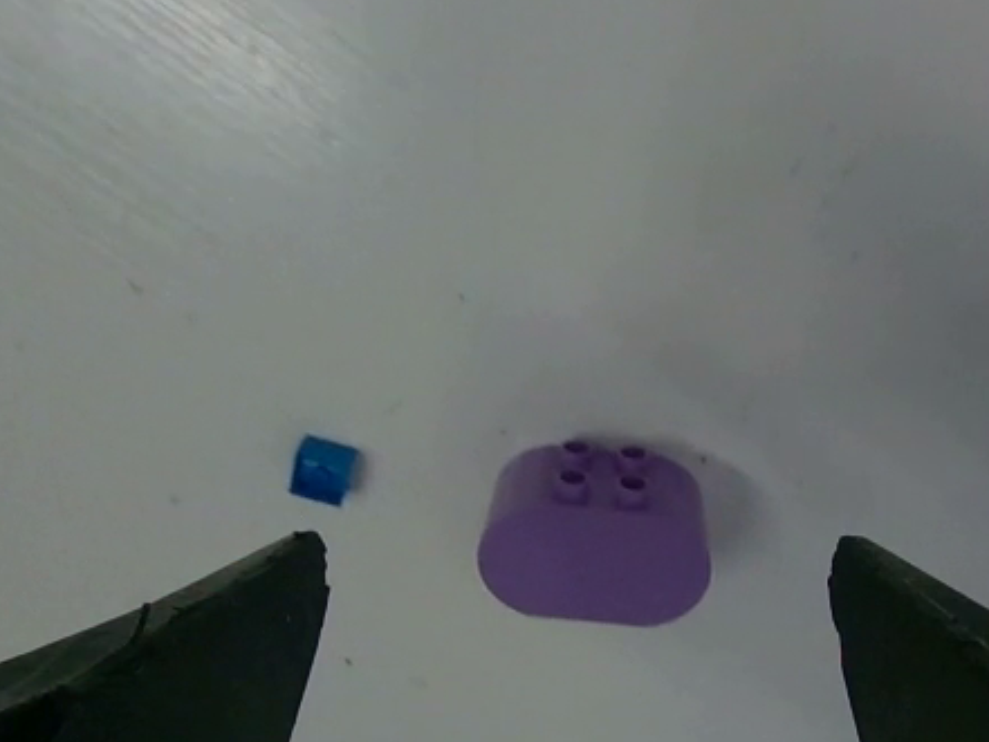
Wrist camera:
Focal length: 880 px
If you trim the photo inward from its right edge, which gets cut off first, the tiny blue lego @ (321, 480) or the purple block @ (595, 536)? The purple block.
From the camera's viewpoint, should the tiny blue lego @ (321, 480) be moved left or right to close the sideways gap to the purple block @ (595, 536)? Right.
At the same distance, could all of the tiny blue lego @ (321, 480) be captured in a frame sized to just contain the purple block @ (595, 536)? Yes.
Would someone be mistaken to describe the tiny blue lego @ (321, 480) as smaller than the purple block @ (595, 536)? No.
